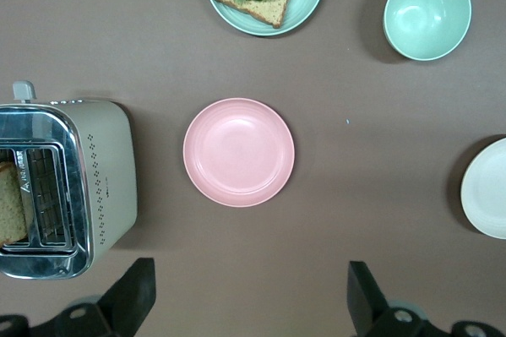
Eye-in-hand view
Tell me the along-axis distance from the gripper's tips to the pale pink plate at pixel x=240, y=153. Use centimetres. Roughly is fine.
44

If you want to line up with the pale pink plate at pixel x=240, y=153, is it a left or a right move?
left

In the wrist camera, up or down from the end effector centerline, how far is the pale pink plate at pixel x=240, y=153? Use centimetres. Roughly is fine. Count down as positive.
-3

